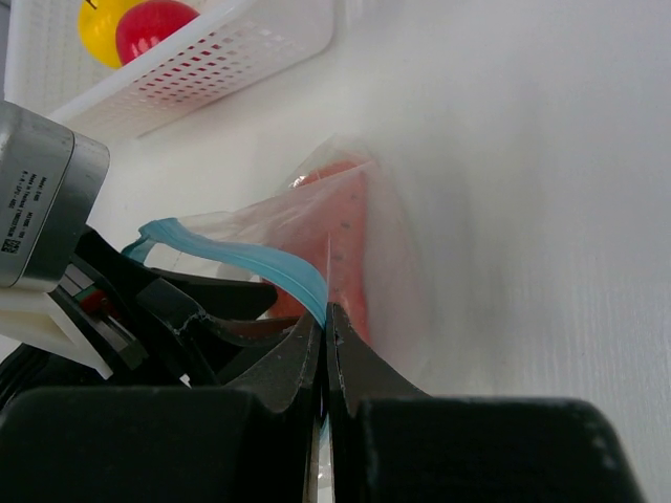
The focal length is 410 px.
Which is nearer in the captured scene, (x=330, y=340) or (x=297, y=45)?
(x=330, y=340)

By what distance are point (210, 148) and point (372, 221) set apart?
19.1 cm

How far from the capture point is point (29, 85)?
0.394 metres

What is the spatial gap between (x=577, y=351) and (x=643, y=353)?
0.087 feet

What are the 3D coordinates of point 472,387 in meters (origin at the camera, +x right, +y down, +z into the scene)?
(0.076, 0.073, 0.226)

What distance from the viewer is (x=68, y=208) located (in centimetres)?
12.8

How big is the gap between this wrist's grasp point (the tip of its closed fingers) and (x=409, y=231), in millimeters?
124

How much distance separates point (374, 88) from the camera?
283mm

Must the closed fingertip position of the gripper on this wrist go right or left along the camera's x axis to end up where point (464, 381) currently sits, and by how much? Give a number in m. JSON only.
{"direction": "right", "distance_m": 0.076}

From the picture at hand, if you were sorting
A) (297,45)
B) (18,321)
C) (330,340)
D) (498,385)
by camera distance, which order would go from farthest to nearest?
(297,45), (498,385), (18,321), (330,340)

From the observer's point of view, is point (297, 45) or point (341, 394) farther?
point (297, 45)

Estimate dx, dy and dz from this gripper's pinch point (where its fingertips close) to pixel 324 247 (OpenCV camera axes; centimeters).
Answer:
(-0.3, -2.5, 10.1)

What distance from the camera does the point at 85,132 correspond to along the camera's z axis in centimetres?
37.9

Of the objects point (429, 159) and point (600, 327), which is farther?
point (429, 159)

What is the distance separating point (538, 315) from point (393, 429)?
20.6 centimetres

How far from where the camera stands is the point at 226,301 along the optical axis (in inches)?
8.73

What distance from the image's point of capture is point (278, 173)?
0.324 m

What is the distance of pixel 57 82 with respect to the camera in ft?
1.356

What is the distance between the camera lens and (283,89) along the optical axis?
1.086 feet

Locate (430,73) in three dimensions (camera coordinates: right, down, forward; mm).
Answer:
(61, -116, 261)

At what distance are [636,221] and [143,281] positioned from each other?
0.227 m

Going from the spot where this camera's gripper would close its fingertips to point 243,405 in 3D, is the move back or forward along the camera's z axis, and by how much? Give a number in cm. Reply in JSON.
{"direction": "back", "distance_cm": 11.6}

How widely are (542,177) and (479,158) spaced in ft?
0.119

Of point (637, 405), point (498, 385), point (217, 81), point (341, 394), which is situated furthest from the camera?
point (217, 81)

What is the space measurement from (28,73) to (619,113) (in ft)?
1.614

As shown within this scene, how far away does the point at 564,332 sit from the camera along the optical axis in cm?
20.4

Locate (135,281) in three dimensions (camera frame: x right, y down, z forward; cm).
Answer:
(-8.4, 1.1, 17.1)
